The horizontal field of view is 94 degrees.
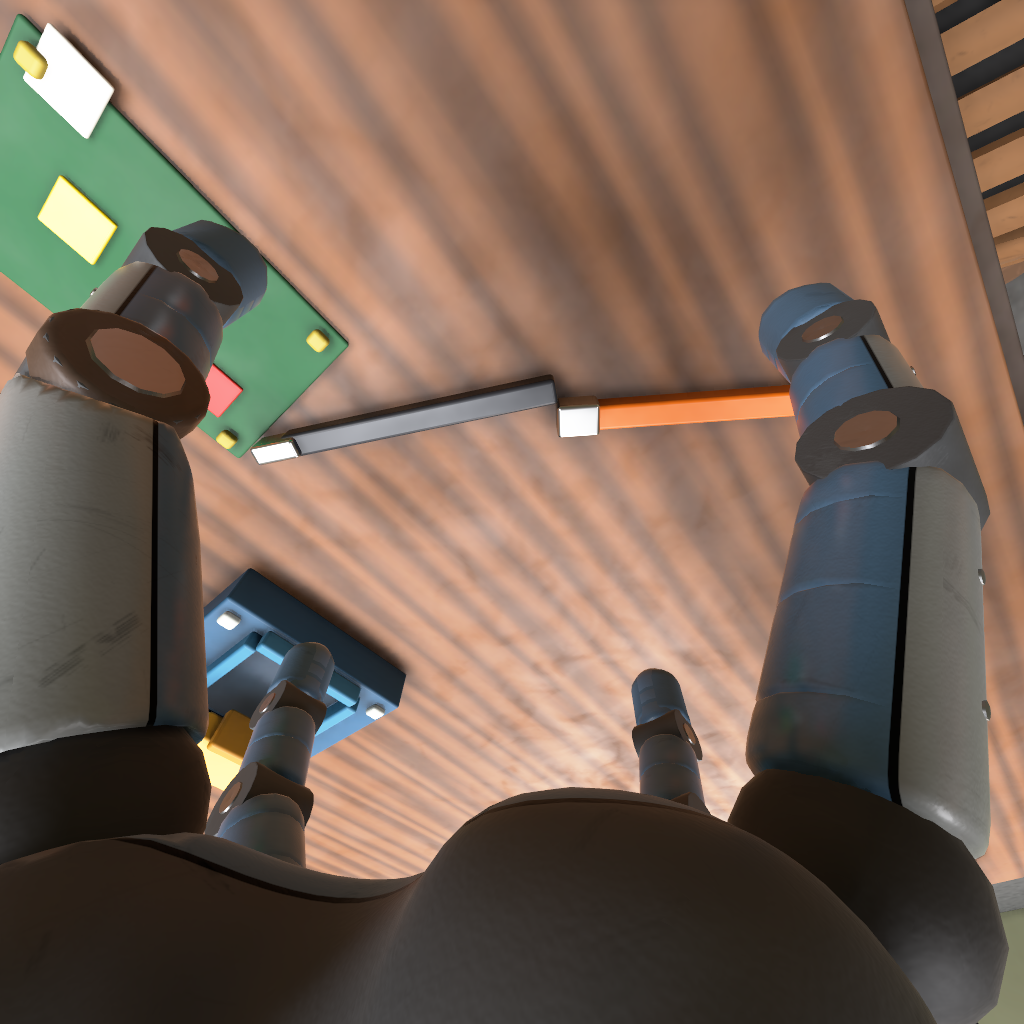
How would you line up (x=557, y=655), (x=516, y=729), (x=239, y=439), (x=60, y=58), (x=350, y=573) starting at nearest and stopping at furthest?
(x=60, y=58) → (x=239, y=439) → (x=350, y=573) → (x=557, y=655) → (x=516, y=729)

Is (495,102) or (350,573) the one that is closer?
(495,102)

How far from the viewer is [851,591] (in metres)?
0.059

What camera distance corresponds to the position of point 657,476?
0.250 metres

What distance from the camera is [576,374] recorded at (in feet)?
0.725

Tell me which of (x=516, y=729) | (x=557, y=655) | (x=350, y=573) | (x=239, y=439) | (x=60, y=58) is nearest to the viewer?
(x=60, y=58)

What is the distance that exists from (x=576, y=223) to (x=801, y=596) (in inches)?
7.01

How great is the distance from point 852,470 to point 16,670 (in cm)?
10.5

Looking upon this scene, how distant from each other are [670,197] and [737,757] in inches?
16.05

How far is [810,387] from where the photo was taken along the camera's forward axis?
0.310 feet

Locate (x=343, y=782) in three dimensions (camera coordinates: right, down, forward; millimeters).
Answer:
(-151, 243, 422)

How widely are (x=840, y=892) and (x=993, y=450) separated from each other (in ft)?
0.979

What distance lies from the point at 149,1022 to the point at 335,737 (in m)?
0.343

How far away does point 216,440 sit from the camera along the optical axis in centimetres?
23.4

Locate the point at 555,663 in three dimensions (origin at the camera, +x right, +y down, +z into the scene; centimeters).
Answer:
(3.1, 10.7, 33.1)

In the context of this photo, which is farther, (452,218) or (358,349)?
(358,349)

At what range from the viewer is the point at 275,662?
0.955ft

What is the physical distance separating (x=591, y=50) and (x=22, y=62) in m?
0.192

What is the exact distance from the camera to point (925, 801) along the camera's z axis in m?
0.045

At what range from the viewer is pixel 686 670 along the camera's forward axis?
0.333 meters

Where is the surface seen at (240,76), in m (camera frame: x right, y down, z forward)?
(-0.096, -0.153, 0.166)

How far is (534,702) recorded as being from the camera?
14.00 inches

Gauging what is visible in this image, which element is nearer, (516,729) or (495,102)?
(495,102)
